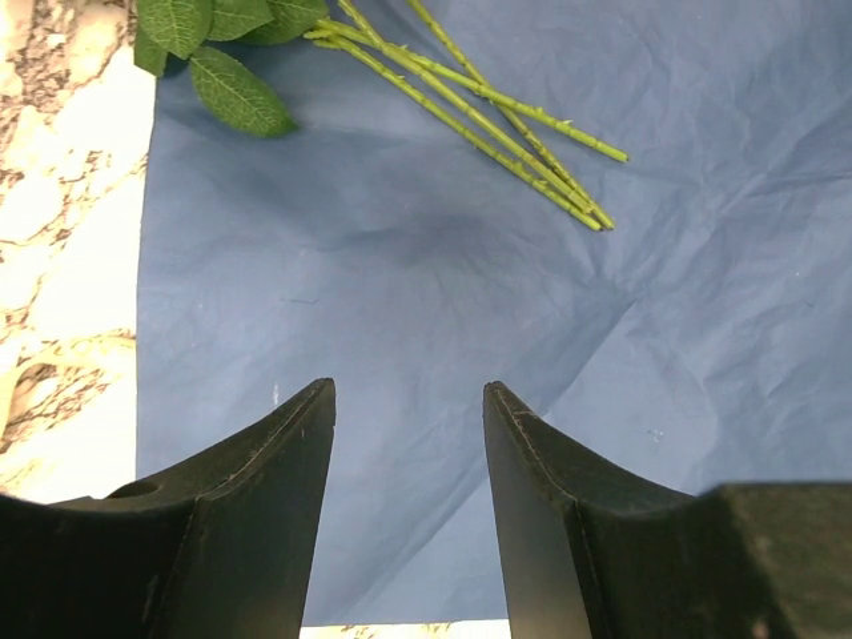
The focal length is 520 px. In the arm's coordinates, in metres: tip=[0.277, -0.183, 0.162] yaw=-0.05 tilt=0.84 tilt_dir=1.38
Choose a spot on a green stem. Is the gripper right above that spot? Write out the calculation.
Green stem: pixel (336, 43)
Going straight down, the gripper lands at: (377, 347)
Offset right in the image ≈ -0.022 m
Offset up in the image ≈ 0.161 m
Image right, in the arm's axes = (cos(yaw), sin(yaw)) = (cos(-0.05), sin(-0.05)) = (0.999, -0.050)
Image up, in the arm's axes = (-sin(yaw), cos(yaw)) = (0.050, 0.999)
Move = offset right × image right + offset up × image up = -0.022 × (0.999, -0.050) + 0.161 × (0.050, 0.999) = (-0.014, 0.162) m
Goal = tip + move = (0.277, -0.183) + (-0.014, 0.162) = (0.263, -0.021) m
Length of the move = √((-0.014)² + 0.162²) = 0.163 m
Lined up (within 0.02 m)? 0.163 ≥ 0.02, so no
